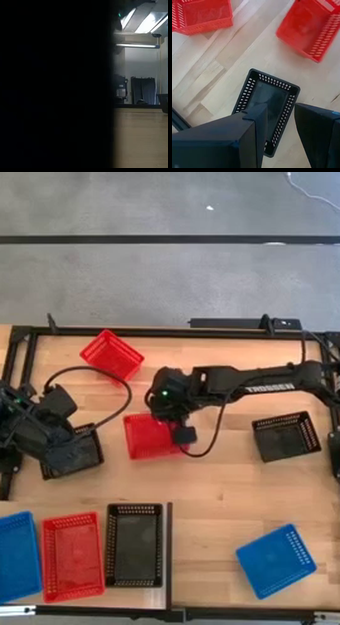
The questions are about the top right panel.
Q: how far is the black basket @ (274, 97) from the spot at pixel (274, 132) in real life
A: 8.1 centimetres.
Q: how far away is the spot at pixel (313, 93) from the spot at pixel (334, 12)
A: 19.6 centimetres.
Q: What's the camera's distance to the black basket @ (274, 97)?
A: 35.2 centimetres.
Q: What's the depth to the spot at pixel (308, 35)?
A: 35.4 centimetres.
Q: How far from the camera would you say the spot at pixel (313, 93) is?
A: 34.5 centimetres.
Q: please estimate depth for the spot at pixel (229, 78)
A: 37.7 centimetres.
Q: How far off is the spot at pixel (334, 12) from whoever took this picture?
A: 34.2 centimetres.
